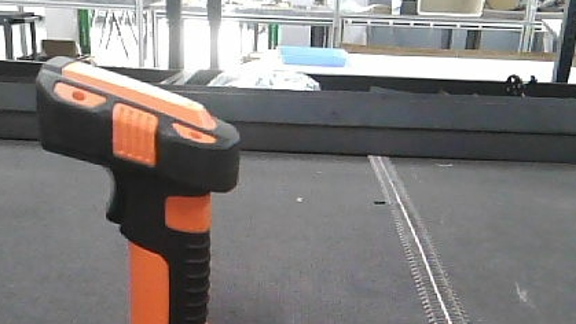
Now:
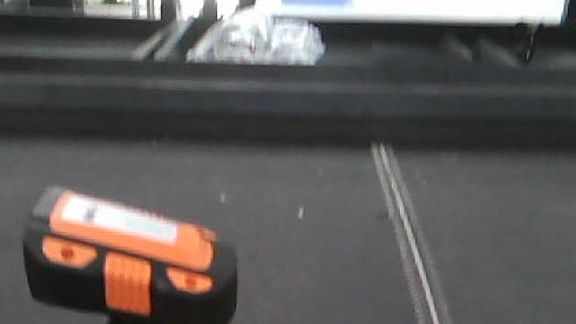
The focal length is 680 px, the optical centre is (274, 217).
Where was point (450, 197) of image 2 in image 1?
[446, 191]
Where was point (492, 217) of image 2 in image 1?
[488, 206]
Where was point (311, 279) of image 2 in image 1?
[309, 246]
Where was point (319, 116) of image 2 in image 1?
[318, 125]
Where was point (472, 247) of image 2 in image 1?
[468, 227]
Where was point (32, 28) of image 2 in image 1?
hidden
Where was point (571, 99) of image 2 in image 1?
[562, 112]
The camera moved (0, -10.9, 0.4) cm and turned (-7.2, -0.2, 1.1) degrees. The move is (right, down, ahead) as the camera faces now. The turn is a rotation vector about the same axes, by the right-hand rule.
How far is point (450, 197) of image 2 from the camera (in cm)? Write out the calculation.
Match in image 1: (446, 191)
Lens distortion: small
With the camera's turn undone = (446, 191) rotated by (7.2, 0.2, -1.1) degrees = (449, 101)
Disparity in y = 101 − 197 = -96 px
Pixels from centre = 101 − 217 = -116 px
Depth = (focal length × move down − pixels from centre × move ahead) ÷ disparity = (680 × (-10.9) − (-116) × 0.4) ÷ (-96) = (-7412 − (-46.4)) ÷ (-96) = -7365.6 ÷ (-96) = 76.7 cm
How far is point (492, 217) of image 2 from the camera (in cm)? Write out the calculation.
Match in image 1: (488, 206)
Lens distortion: small
With the camera's turn undone = (488, 206) rotated by (7.2, 0.2, -1.1) degrees = (492, 116)
Disparity in y = 116 − 217 = -101 px
Pixels from centre = 116 − 217 = -101 px
Depth = (focal length × move down − pixels from centre × move ahead) ÷ disparity = (680 × (-10.9) − (-101) × 0.4) ÷ (-101) = (-7412 − (-40.4)) ÷ (-101) = -7371.6 ÷ (-101) = 73.0 cm
